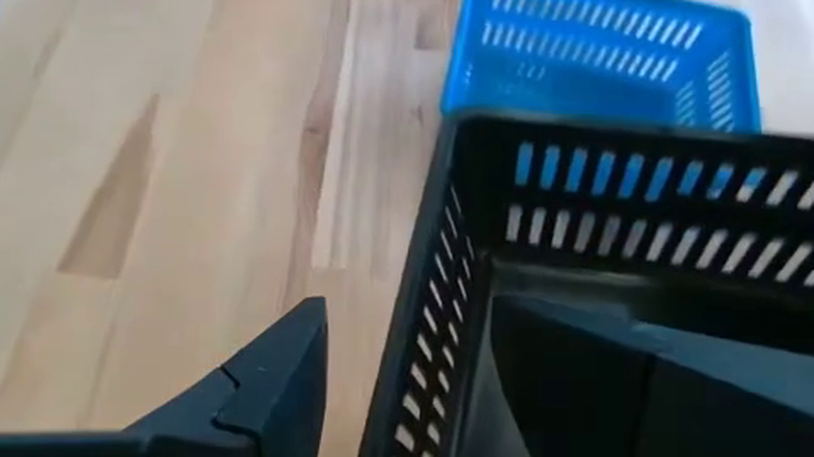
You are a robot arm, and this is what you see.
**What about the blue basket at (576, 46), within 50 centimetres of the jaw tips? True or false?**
True.

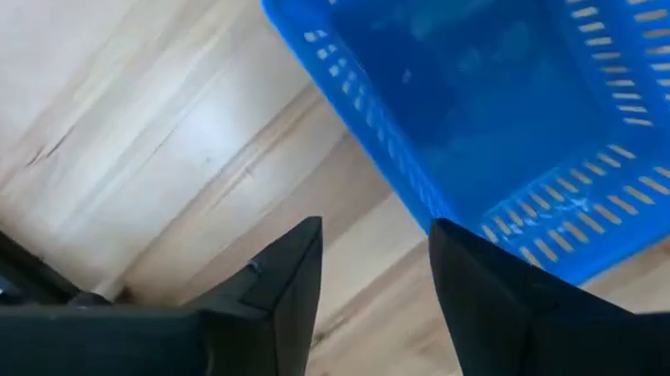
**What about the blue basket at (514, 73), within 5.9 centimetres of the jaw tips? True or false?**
False.

